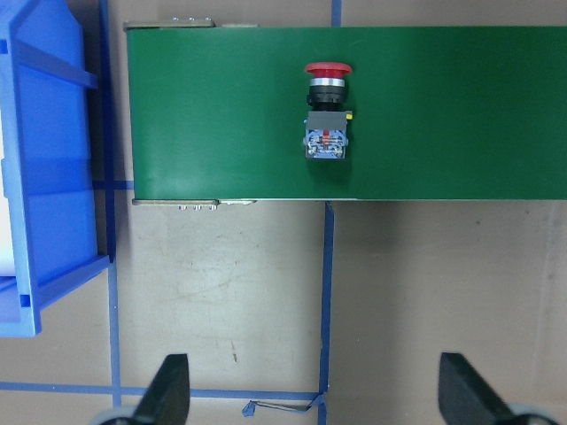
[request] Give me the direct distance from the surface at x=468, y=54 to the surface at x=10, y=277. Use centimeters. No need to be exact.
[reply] About 50 centimetres
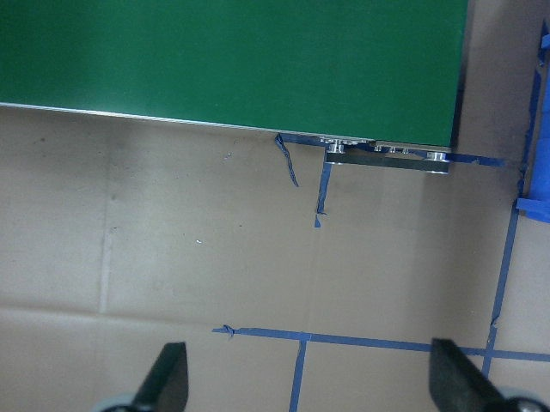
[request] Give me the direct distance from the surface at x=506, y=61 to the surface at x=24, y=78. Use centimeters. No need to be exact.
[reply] About 53 centimetres
